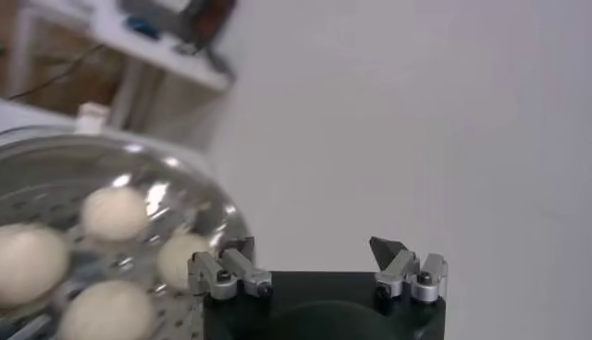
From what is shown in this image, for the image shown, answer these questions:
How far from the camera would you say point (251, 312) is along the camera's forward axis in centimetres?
14.0

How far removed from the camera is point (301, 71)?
71.5 cm

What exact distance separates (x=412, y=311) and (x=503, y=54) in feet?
1.151

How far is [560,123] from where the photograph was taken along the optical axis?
0.314 meters

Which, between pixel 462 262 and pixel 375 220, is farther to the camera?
pixel 375 220

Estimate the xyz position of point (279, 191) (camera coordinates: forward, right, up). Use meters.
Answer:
(0.725, -0.046, -0.043)

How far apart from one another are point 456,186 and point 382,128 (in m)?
0.154

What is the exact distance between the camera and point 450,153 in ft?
1.298

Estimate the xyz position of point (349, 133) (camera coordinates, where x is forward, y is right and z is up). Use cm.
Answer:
(55.6, 9.0, 7.3)

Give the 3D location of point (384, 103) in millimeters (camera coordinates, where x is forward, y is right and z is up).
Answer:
(497, 138, 113)

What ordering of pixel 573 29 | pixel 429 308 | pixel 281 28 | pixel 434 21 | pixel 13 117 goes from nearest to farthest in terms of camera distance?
pixel 429 308 → pixel 573 29 → pixel 434 21 → pixel 13 117 → pixel 281 28

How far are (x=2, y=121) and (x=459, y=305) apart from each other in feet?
2.651

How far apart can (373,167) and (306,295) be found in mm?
373

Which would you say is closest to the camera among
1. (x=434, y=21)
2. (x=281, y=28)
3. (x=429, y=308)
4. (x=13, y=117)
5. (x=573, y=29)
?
(x=429, y=308)

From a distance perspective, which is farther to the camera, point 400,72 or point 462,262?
point 400,72

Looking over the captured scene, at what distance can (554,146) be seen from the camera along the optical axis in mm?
315

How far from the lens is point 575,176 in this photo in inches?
11.84

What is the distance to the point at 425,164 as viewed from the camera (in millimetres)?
424

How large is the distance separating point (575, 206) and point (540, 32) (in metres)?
0.188

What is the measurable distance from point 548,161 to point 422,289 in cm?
26.9

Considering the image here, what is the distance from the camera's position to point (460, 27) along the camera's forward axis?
0.407 metres

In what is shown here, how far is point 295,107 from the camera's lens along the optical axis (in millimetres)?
714

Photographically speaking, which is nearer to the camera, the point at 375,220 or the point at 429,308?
the point at 429,308
